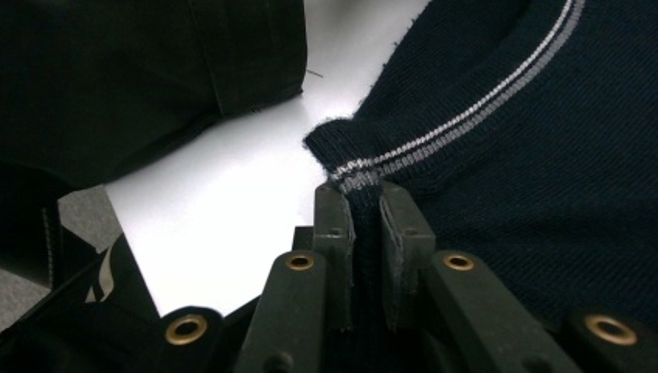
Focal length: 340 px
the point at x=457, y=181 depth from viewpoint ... 10.9 centimetres
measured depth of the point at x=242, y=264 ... 13.0 centimetres
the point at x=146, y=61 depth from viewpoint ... 12.0 centimetres
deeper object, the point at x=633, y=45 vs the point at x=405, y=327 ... the point at x=633, y=45
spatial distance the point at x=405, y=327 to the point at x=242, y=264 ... 7.1 centimetres
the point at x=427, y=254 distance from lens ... 7.6 centimetres
